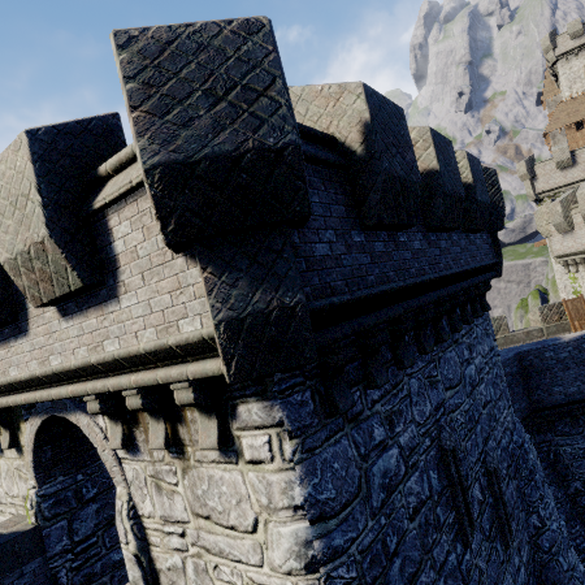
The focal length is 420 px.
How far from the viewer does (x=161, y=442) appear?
5347 millimetres

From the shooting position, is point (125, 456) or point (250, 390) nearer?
point (250, 390)

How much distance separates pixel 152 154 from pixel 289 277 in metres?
1.55

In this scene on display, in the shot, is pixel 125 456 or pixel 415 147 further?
pixel 415 147

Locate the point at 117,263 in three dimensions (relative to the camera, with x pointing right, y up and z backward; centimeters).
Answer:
(-197, 33, -492)

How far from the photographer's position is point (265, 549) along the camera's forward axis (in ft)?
15.4

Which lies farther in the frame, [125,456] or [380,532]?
[125,456]

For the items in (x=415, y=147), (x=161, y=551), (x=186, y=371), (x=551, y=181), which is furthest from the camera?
(x=551, y=181)

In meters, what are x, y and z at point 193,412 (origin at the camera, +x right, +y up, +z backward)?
(-1.20, -1.48, -5.19)

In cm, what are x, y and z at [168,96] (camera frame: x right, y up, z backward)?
(-102, 163, -361)

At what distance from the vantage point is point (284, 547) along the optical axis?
452cm

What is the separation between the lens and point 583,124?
45.7 m

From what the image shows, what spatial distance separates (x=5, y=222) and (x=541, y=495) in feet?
43.8

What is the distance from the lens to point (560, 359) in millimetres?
16604

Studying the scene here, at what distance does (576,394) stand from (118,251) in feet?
61.5

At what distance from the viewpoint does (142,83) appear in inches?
141

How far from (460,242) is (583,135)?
48.2m

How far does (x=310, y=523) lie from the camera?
4428mm

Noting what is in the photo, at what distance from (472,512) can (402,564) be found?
9.03ft

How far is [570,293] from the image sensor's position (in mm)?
38209

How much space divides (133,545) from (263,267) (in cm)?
484

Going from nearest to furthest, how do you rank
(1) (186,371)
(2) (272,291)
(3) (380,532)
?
(2) (272,291), (1) (186,371), (3) (380,532)

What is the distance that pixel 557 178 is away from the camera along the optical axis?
37.6 metres
